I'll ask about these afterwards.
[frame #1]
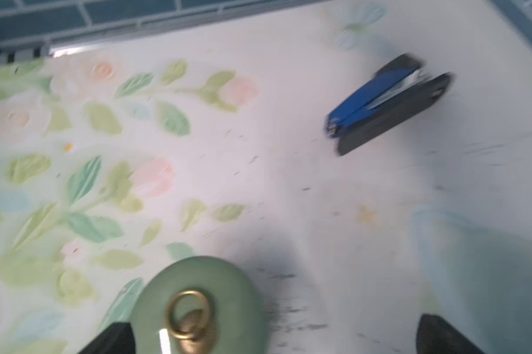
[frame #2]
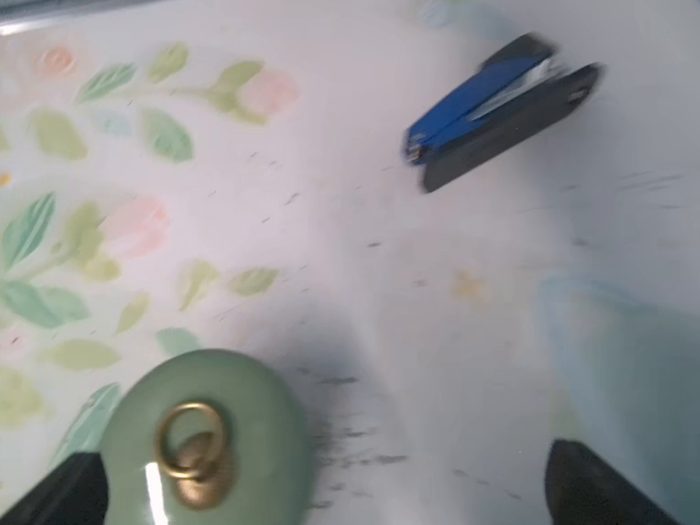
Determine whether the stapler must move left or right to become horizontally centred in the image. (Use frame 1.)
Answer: Left
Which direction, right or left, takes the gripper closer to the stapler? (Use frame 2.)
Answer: Right
